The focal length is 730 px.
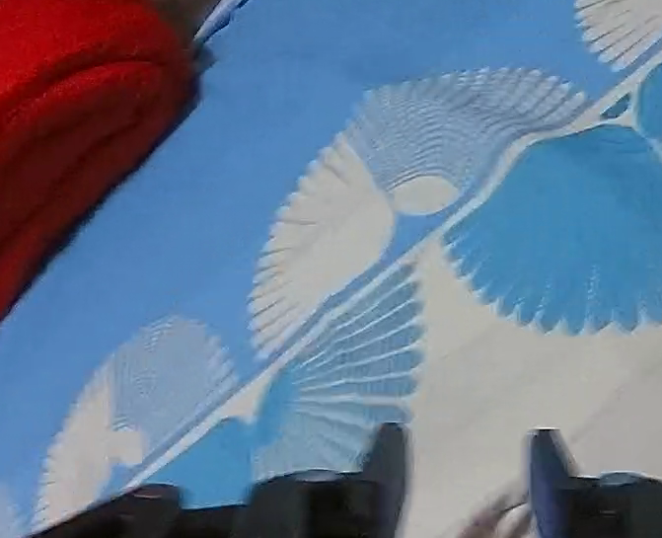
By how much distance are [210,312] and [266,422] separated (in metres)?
0.138

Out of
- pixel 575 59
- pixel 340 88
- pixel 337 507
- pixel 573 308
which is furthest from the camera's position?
pixel 340 88

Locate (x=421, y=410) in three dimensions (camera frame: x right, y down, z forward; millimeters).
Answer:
(44, 70, 362)

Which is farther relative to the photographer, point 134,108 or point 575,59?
point 134,108

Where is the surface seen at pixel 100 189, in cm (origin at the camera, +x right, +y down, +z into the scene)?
(-28.0, -9.4, 85.8)

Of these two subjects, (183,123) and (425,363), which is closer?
(425,363)

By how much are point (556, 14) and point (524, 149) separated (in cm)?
11.7

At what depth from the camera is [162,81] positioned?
2.659ft

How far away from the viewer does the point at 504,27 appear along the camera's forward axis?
0.487m

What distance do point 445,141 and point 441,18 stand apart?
14.6cm

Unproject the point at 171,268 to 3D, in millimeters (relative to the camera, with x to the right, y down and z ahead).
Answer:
(-143, -1, 649)

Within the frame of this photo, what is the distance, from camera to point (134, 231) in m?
0.754

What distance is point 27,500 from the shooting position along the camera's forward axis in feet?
2.063

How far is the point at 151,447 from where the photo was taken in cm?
52.4

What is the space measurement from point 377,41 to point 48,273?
51.6 cm

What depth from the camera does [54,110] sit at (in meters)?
0.761

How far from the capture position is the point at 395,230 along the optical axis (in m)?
0.451

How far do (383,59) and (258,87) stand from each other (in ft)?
0.604

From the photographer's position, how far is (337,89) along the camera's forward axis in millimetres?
599

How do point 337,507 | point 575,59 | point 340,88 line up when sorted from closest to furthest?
point 337,507 → point 575,59 → point 340,88

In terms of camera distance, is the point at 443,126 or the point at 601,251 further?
the point at 443,126

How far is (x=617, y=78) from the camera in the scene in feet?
1.261

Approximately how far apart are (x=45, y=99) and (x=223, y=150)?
0.232 metres
